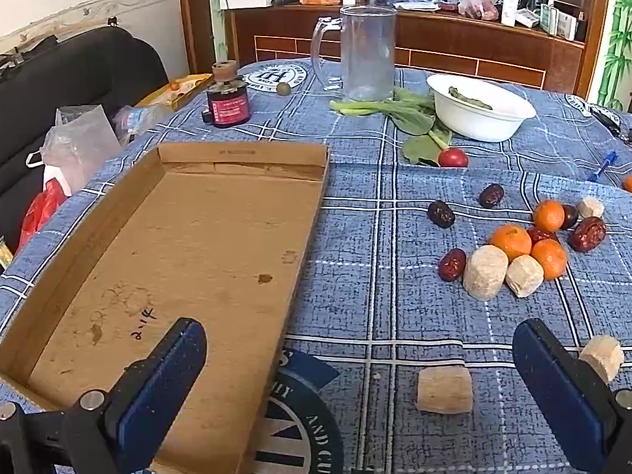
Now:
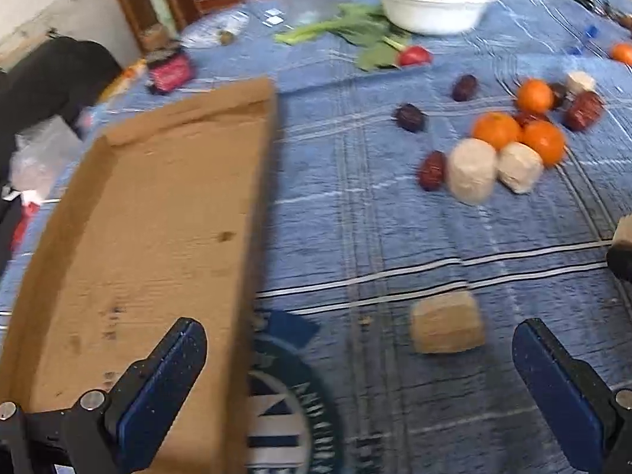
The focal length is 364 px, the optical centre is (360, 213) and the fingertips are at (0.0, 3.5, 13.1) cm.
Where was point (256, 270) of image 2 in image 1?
[288, 315]
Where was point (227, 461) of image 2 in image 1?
[244, 466]
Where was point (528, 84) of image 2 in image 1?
[546, 204]
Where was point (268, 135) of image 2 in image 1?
[316, 200]
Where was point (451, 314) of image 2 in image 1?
[448, 383]
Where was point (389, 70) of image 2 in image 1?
[429, 165]
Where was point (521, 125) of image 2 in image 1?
[532, 239]
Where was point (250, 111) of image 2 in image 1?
[301, 171]
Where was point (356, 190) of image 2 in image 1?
[384, 267]
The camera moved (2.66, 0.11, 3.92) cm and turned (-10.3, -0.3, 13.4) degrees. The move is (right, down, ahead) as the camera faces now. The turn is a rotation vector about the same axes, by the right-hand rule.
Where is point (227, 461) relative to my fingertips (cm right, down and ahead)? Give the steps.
Match in image 1: (244, 466)
Lens distortion: too large to triangulate
Estimated depth: about 11.7 cm
Right of the camera: about -5.5 cm
Down from the camera: about 10.3 cm
Offset = (right, down, depth) - fingertips = (-5.5, 10.3, 11.7) - (0.0, 3.5, 13.1) = (-5.5, 6.8, -1.4) cm
Between the fingers? no
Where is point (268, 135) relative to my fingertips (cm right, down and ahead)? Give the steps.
Match in image 1: (316, 200)
Lens distortion: too large to triangulate
Estimated depth: about 25.2 cm
Right of the camera: about -6.6 cm
Down from the camera: about -5.6 cm
Offset = (right, down, depth) - fingertips = (-6.6, -5.6, 25.2) - (0.0, 3.5, 13.1) = (-6.6, -9.1, 12.1) cm
Between the fingers? no
